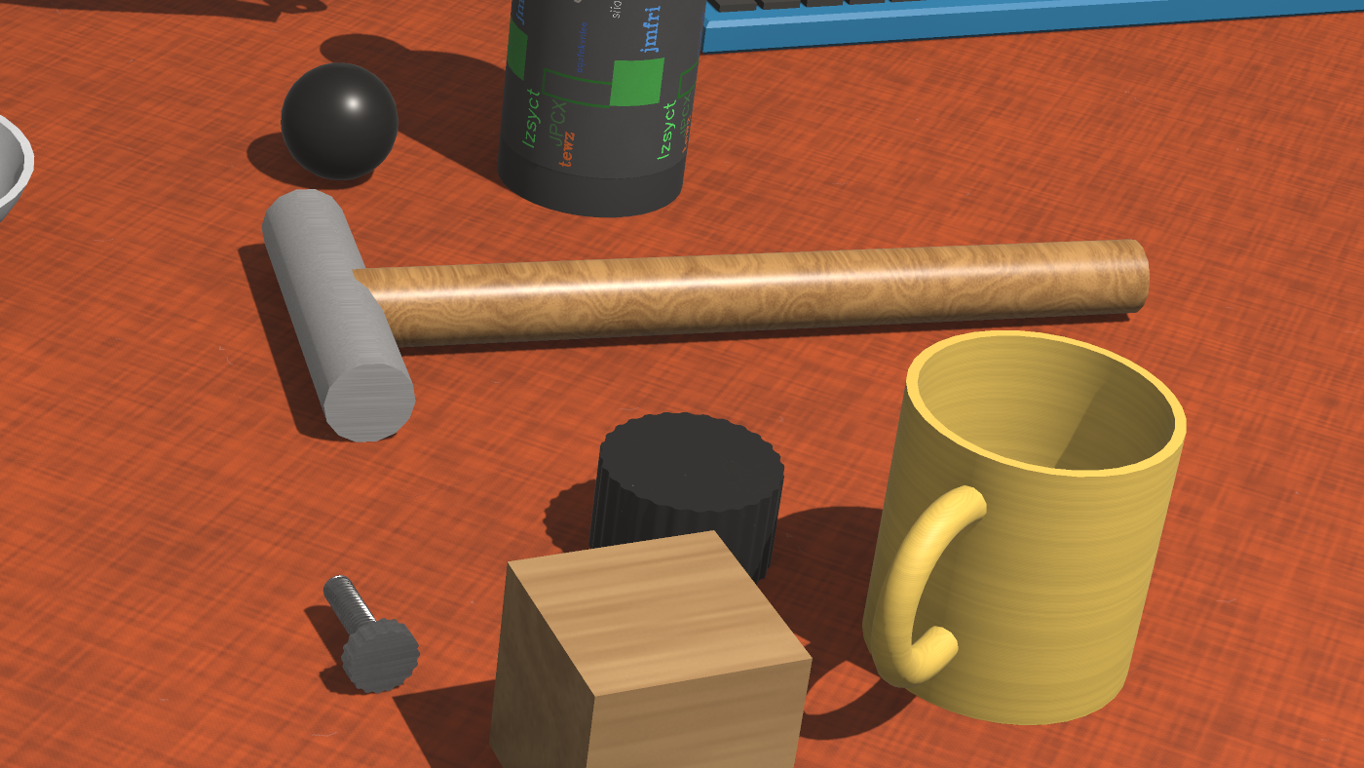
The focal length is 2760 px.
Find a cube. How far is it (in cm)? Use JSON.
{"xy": [645, 662], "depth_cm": 63.4}
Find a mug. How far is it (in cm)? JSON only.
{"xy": [1020, 530], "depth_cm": 69.3}
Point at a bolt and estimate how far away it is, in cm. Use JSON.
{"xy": [370, 640], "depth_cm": 69.3}
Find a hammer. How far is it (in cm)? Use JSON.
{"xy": [643, 298], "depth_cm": 86.0}
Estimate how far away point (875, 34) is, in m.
1.102
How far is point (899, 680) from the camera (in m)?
0.692
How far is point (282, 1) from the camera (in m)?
1.074
